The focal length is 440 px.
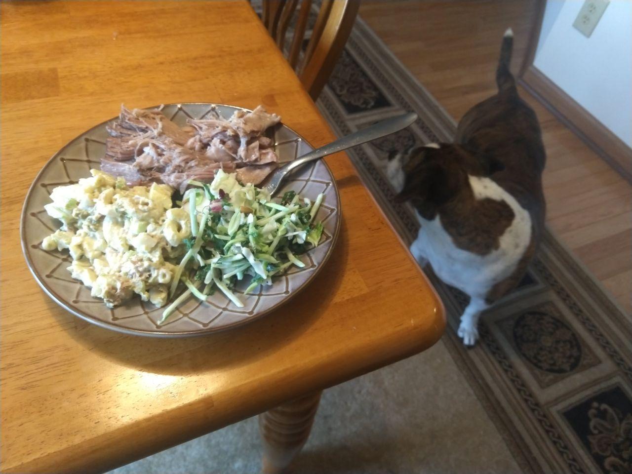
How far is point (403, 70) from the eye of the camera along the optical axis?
2223mm

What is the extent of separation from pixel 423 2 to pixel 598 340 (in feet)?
7.47

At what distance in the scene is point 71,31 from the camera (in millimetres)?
834

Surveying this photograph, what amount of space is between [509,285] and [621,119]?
1137 millimetres

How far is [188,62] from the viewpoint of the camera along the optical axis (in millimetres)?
808

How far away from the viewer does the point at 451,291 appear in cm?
146

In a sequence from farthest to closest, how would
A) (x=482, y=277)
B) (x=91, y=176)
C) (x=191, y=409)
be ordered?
(x=482, y=277) > (x=91, y=176) > (x=191, y=409)

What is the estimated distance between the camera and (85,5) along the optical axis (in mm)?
884

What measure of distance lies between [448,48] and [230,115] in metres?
2.13

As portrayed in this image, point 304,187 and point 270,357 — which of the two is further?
point 304,187

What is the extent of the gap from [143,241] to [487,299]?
3.35 feet

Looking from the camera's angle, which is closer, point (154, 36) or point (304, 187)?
point (304, 187)

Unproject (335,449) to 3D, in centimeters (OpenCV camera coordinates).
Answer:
(5, 56, 116)

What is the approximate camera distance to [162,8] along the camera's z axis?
2.97 ft

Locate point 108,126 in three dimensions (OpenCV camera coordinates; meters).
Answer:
(-0.30, -0.16, 0.64)

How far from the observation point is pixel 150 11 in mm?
897

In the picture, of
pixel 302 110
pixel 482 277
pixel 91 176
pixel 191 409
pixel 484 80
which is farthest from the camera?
pixel 484 80

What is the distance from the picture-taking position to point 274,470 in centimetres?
105

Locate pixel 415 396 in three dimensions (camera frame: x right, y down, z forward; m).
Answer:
(0.28, 0.45, 1.25)

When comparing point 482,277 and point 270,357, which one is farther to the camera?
point 482,277

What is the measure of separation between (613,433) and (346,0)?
1304 millimetres

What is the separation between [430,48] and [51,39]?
6.76 ft

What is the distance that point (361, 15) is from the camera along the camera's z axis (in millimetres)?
2566
